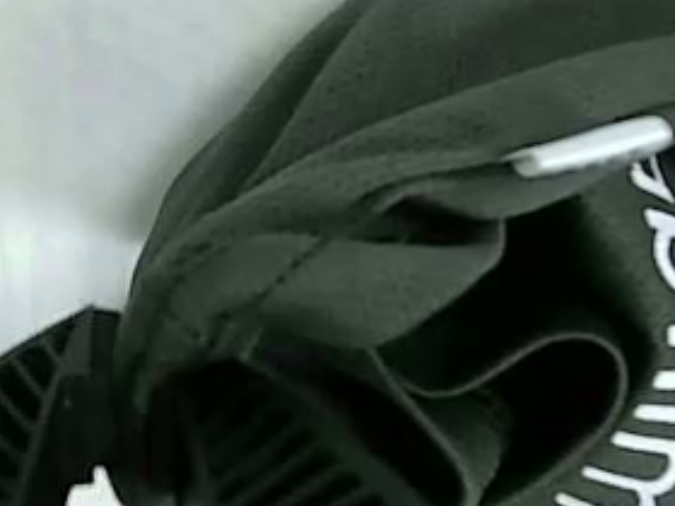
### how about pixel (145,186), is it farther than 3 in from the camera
yes

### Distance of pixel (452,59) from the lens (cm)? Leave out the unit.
15.7

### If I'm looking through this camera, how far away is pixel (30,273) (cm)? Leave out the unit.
18.6

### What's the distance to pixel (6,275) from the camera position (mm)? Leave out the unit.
186

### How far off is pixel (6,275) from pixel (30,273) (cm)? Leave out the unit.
0.4

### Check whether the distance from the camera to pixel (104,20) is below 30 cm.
yes

